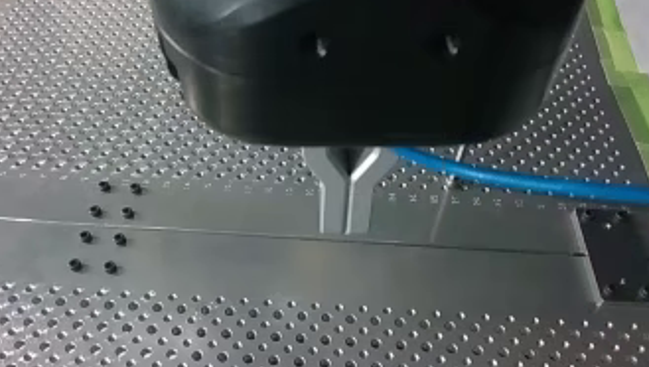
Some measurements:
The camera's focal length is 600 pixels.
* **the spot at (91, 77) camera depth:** 676 millimetres
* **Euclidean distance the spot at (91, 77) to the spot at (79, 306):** 299 millimetres
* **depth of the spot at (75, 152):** 598 millimetres
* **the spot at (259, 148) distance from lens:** 613 millimetres
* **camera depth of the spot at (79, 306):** 485 millimetres
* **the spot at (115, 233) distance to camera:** 535 millimetres
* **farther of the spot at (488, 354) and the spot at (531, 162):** The spot at (531, 162)
